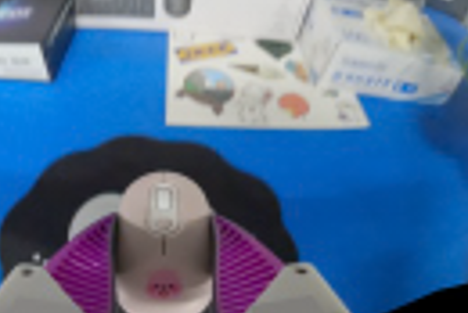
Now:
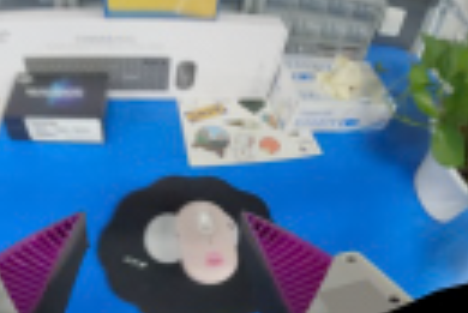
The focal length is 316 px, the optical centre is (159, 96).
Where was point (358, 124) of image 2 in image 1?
[416, 91]
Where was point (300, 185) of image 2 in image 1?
[334, 171]
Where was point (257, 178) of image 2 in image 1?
[268, 152]
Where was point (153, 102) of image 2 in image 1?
[133, 33]
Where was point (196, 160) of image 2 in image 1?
[177, 115]
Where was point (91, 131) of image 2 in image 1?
[32, 62]
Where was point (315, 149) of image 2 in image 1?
[359, 118]
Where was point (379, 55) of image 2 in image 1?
[432, 19]
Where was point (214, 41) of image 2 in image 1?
out of view
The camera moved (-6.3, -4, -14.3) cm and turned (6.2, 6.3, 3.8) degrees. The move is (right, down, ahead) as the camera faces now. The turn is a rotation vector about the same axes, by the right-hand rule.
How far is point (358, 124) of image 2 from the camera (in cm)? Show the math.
Match in image 1: (416, 91)
Lens distortion: too large to triangulate
Depth by eye ≈ 46.2 cm
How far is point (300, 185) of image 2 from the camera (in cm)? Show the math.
Match in image 1: (334, 171)
Lens distortion: too large to triangulate
Depth by eye ≈ 39.5 cm
